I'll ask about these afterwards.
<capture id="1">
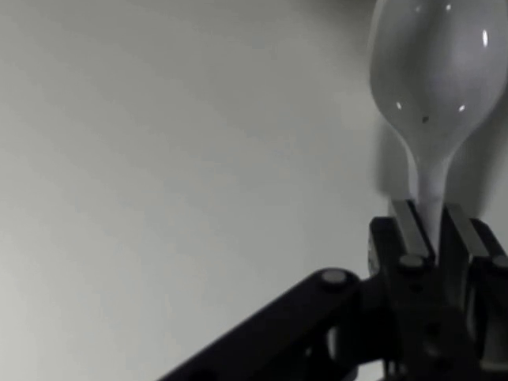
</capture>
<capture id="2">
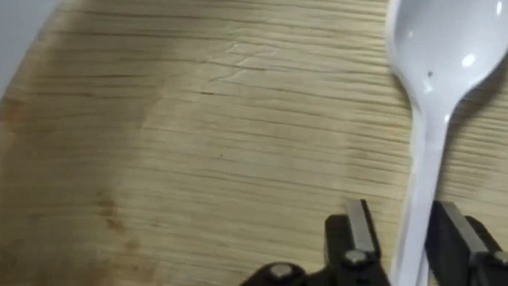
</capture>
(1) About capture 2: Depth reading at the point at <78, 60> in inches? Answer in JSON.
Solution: {"estimate_in": 5.8}
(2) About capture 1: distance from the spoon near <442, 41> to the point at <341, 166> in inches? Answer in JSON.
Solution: {"estimate_in": 2.0}
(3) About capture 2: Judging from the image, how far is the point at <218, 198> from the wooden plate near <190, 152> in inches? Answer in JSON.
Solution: {"estimate_in": 0.7}
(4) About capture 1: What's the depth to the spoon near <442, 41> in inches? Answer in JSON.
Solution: {"estimate_in": 5.8}
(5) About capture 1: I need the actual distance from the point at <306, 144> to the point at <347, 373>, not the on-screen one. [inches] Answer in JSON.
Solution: {"estimate_in": 3.1}
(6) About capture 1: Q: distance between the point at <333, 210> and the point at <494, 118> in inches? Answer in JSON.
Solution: {"estimate_in": 2.3}
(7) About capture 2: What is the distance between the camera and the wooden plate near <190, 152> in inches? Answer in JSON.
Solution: {"estimate_in": 6.5}
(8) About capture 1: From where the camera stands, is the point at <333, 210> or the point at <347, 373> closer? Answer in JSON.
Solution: {"estimate": "point at <347, 373>"}
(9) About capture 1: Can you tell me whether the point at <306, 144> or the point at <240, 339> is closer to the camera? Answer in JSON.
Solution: {"estimate": "point at <240, 339>"}
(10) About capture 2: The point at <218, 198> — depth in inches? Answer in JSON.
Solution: {"estimate_in": 6.6}
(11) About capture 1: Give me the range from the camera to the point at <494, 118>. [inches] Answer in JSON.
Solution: {"estimate_in": 6.0}
